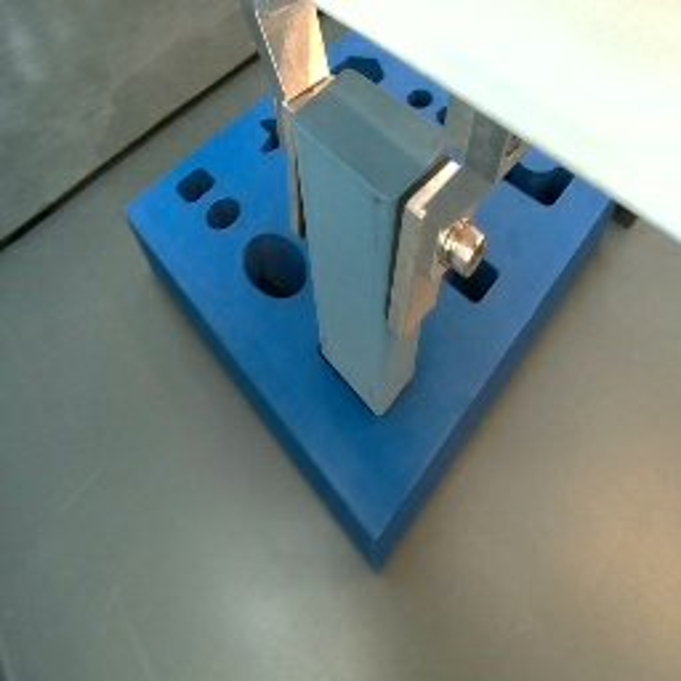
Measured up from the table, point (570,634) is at 0 mm.
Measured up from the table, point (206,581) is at 0 mm.
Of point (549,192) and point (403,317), point (403,317) is higher.
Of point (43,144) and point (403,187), point (403,187) is higher.
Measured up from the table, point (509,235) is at 47 mm.
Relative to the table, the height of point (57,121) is 36 mm.
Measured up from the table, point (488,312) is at 48 mm.
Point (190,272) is 48 mm above the table.
